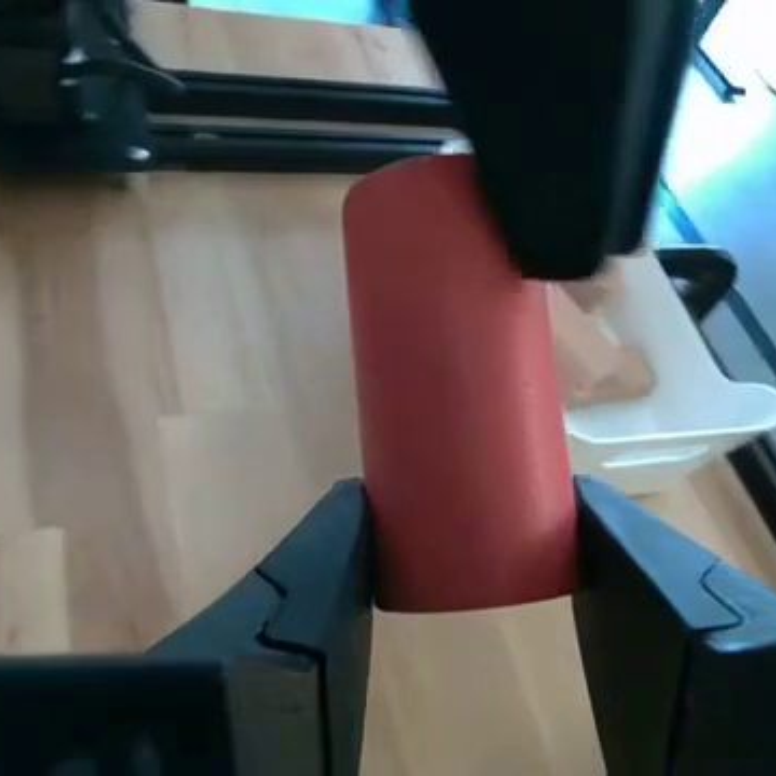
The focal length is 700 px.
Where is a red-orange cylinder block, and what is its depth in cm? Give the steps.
Pixel: (462, 432)
Endpoints: (437, 158), (480, 607)
Apparent span = √((480 - 437)² + (607 - 158)²) = 451 px
Actual span ≈ 5.9 cm
Distance from the camera = focal length × actual span / apparent span = 700 × 5.9 / 451 = 9.2 cm
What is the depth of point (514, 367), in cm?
9.2
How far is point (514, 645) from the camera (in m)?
0.32
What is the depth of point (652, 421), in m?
0.41
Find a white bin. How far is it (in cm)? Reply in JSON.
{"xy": [645, 440], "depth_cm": 30.6}
